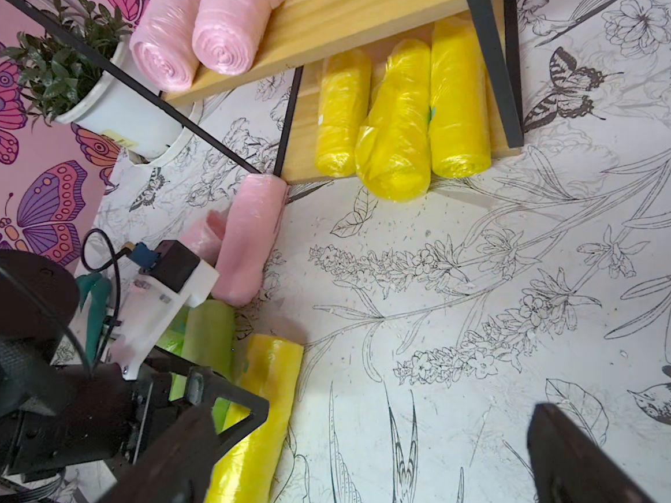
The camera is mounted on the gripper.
Measured from the camera, the yellow roll @ (238, 491) is 319 mm away.
A string stretched from the stray pink roll @ (261, 193) to the yellow roll @ (238, 491) would measure 265 mm.
The physical width of the stray pink roll @ (261, 193) comes out to 55 mm.
Seen from the camera, the stray pink roll @ (261, 193) lies at a depth of 446 mm.
